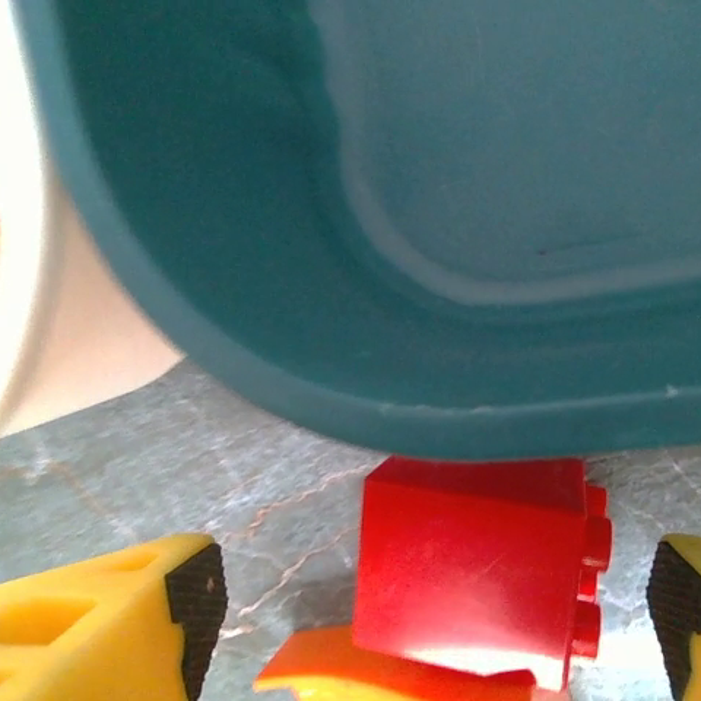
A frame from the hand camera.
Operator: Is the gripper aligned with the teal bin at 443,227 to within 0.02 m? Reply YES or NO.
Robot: NO.
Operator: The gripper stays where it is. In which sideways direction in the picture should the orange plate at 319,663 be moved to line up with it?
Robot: Right.
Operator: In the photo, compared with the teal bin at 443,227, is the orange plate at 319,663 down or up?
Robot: Down.
